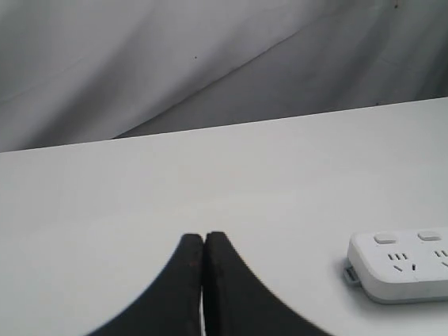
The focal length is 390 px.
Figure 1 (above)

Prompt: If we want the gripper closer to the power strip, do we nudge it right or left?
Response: right

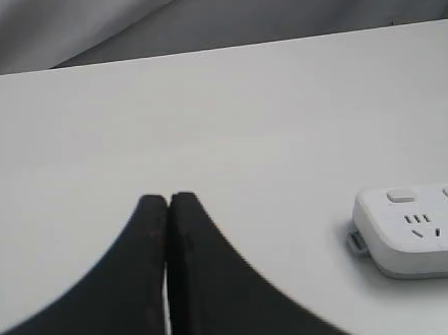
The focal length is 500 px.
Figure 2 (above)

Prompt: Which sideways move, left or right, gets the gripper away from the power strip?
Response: left

